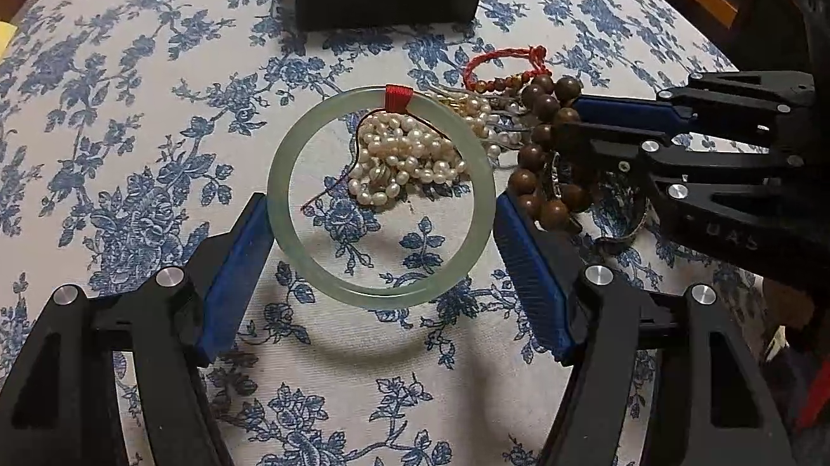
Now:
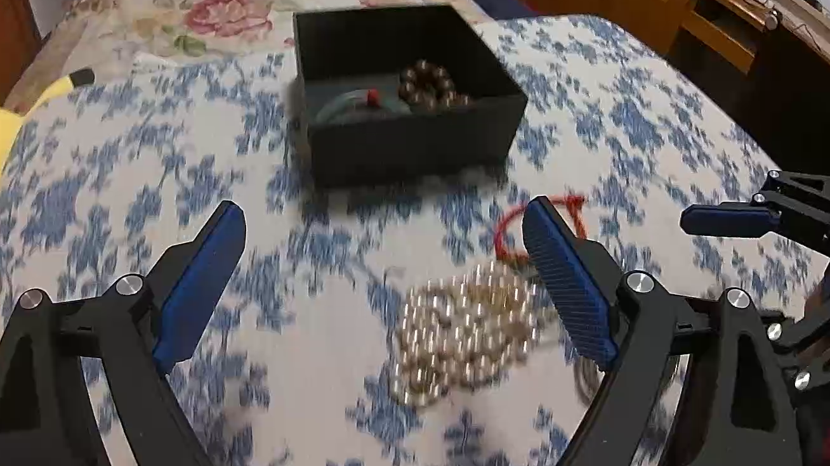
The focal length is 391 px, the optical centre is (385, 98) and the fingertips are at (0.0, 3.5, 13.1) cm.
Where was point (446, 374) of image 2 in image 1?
[404, 172]
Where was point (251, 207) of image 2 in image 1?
[236, 43]
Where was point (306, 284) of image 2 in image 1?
[280, 97]
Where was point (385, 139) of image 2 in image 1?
out of view
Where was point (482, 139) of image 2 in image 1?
out of view
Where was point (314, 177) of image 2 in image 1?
[296, 22]
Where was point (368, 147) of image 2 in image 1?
out of view
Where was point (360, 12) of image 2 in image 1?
out of view
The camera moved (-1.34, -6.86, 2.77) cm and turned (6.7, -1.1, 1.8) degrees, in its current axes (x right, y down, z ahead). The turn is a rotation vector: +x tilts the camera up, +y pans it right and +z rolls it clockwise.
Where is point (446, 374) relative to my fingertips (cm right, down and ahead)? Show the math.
In image 1: (404, 172)
Lens distortion: too large to triangulate
Depth by eye ≈ 13.7 cm
Right of the camera ≈ 2.6 cm
Down from the camera ≈ 12.0 cm
Offset = (right, down, depth) − fingertips = (2.6, 12.0, 13.7) − (0.0, 3.5, 13.1) = (2.6, 8.5, 0.6) cm
Between the fingers? no
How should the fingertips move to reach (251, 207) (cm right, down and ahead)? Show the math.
In image 1: (236, 43)
Lens distortion: too large to triangulate
Depth by eye ≈ 21.4 cm
Right of the camera ≈ -7.8 cm
Down from the camera ≈ 6.4 cm
Offset = (right, down, depth) − fingertips = (-7.8, 6.4, 21.4) − (0.0, 3.5, 13.1) = (-7.8, 2.9, 8.3) cm
Between the fingers? no
